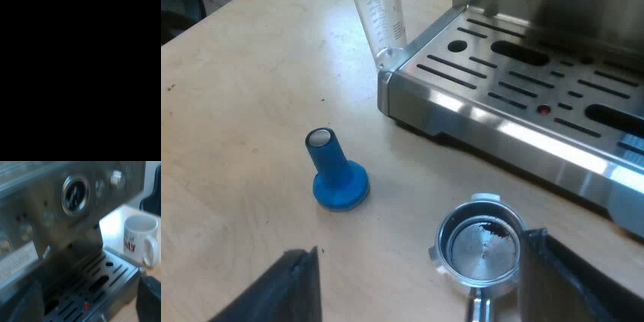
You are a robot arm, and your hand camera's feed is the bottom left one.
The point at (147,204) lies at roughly 128.7 centimeters from the camera.
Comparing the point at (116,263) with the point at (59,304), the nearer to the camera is the point at (59,304).
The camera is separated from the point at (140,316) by 11.4 centimeters.
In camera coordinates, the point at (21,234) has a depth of 22.3 centimeters.
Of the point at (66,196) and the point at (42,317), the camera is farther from the point at (66,196).
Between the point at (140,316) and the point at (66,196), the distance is 17.1 centimeters.
